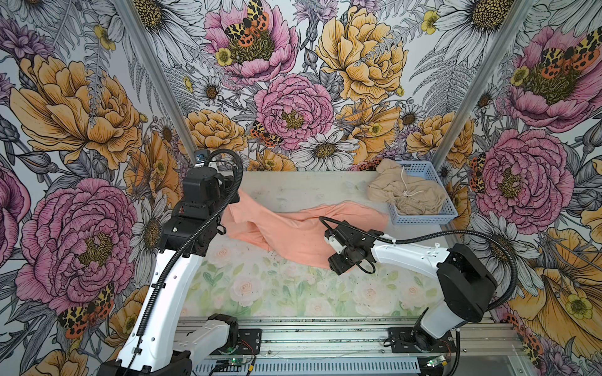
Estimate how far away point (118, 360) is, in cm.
36.7
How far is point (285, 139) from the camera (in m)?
1.12
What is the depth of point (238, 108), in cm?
100.0
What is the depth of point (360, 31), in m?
0.80
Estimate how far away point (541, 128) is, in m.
0.69
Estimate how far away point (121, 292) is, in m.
0.72
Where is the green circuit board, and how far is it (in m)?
(232, 361), 0.720 m
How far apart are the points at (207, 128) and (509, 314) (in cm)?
135.3
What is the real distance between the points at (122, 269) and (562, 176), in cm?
127.6
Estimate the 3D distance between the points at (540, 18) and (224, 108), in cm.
107.6
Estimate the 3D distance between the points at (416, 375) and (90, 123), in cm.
114.3
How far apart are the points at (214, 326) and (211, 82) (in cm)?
84.1
